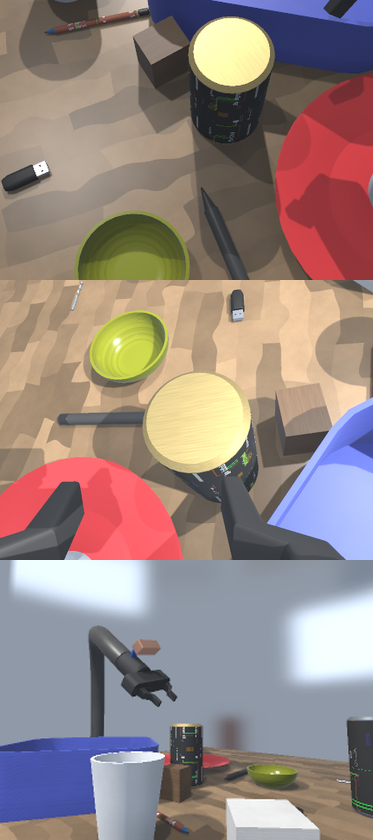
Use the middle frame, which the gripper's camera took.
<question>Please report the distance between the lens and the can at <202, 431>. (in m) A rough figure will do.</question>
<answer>Close to 0.17 metres.</answer>
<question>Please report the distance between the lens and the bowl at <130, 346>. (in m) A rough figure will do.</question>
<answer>Close to 0.37 metres.</answer>
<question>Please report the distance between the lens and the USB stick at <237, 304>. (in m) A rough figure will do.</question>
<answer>Close to 0.34 metres.</answer>
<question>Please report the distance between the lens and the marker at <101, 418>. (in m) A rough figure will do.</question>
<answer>Close to 0.32 metres.</answer>
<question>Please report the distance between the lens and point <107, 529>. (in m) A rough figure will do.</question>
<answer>Close to 0.28 metres.</answer>
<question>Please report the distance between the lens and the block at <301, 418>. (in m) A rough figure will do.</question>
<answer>Close to 0.23 metres.</answer>
